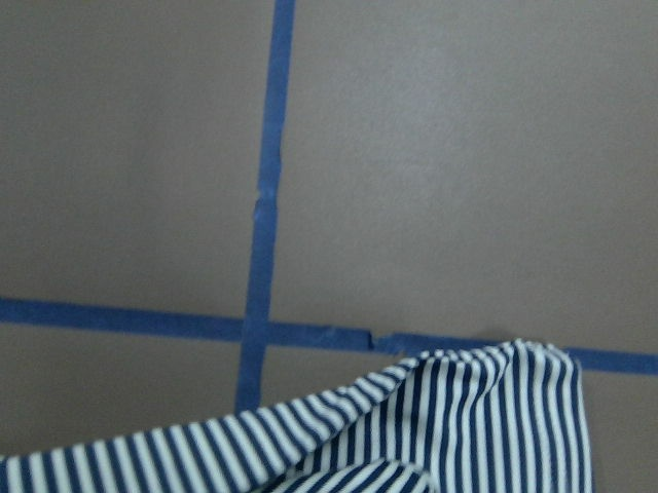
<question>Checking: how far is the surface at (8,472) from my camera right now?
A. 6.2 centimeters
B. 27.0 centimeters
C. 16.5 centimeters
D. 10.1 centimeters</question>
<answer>C</answer>
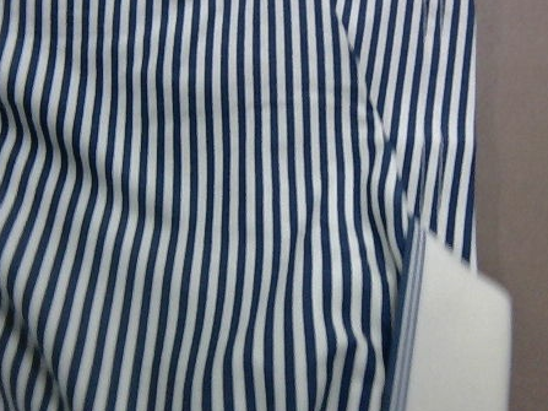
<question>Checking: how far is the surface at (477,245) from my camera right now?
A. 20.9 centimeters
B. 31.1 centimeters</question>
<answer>A</answer>
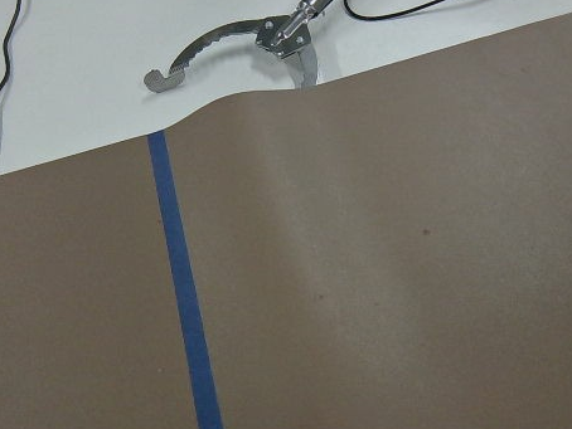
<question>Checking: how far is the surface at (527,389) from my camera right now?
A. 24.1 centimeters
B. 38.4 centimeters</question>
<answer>A</answer>
